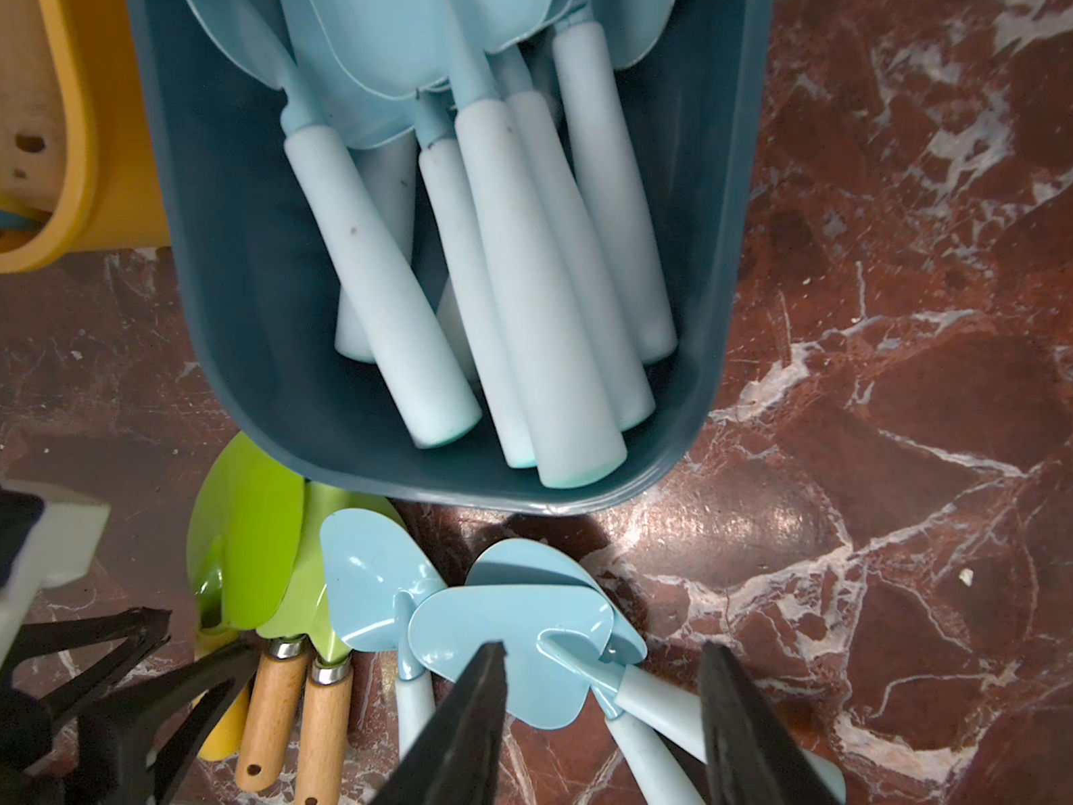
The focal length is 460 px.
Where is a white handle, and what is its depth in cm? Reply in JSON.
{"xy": [432, 394], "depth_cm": 15.7}
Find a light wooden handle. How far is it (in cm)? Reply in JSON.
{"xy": [278, 682], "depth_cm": 24.2}
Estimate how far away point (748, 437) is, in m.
0.195
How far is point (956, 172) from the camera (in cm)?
16.0
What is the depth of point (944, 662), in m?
0.207
